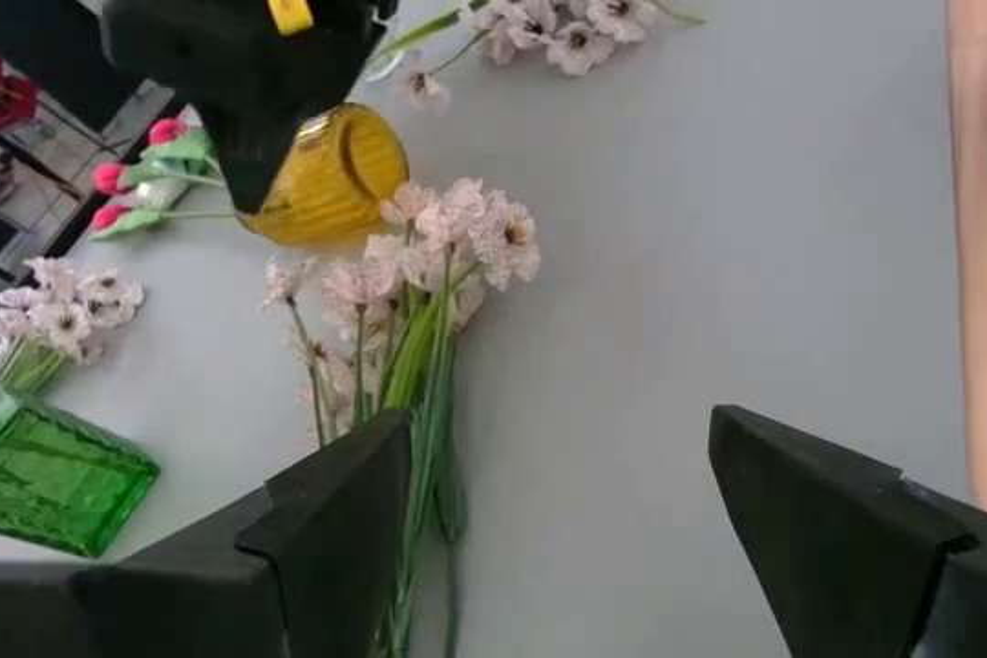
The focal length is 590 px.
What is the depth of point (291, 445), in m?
0.26
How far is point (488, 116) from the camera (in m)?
0.33
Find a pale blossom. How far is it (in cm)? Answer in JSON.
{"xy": [580, 46], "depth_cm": 31.5}
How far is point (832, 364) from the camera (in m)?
0.16
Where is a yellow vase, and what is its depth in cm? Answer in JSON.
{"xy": [344, 167], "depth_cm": 29.4}
